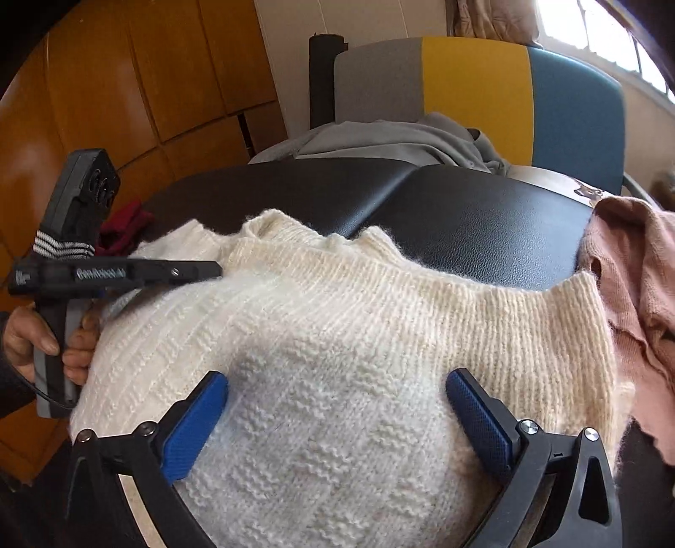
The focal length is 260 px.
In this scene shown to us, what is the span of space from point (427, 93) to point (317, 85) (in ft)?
1.77

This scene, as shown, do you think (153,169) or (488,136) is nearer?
(488,136)

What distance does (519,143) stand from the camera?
0.54 m

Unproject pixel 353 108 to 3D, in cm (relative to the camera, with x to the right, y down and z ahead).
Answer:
(6.7, -73.6, 84.8)

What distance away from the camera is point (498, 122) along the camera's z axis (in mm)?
552

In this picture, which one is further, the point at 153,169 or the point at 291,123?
the point at 291,123

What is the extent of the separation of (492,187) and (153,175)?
117.1 cm

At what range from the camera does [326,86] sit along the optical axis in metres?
0.87

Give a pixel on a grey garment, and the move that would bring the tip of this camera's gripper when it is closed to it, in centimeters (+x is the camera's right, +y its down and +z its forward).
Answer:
[401,143], offset (17.9, -44.8, 48.7)

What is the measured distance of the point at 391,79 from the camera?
0.69 metres

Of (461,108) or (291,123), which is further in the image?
(291,123)

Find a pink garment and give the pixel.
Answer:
(633, 274)

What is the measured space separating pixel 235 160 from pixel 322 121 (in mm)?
492

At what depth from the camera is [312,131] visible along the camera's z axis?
0.84 m

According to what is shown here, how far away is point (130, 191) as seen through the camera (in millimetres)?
732

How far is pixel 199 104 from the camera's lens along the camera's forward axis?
0.84 m

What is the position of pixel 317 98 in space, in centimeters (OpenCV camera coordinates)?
(-8.9, -88.5, 93.5)

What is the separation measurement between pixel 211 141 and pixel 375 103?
78.1cm

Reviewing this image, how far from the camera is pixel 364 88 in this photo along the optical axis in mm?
768
